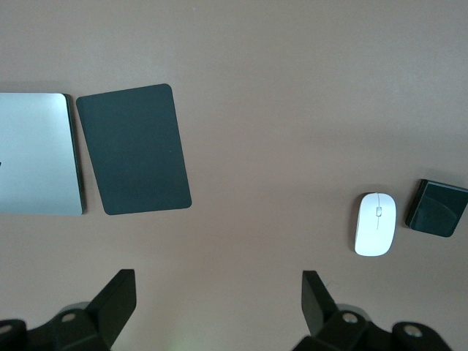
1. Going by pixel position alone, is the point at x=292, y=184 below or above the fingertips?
Above
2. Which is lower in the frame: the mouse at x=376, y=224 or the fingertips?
The fingertips
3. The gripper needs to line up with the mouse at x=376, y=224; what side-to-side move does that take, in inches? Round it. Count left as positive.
-9
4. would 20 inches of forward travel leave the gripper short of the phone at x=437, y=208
No
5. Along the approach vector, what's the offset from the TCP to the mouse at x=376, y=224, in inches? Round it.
11
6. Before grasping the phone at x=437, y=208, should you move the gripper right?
Yes
